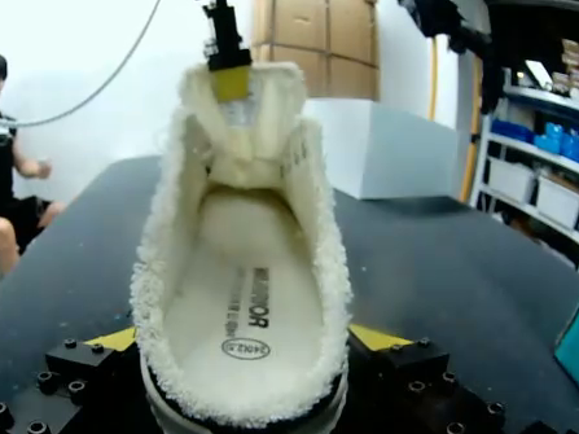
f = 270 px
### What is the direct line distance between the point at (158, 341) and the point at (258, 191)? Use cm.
roughly 11.7 cm

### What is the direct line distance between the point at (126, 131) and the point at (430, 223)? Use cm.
roughly 148.7 cm

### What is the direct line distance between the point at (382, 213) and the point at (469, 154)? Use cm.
roughly 186.5 cm

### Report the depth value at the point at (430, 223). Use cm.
roughly 33.4 cm

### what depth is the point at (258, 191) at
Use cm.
roughly 16.7 cm

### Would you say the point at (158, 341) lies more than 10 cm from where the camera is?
no

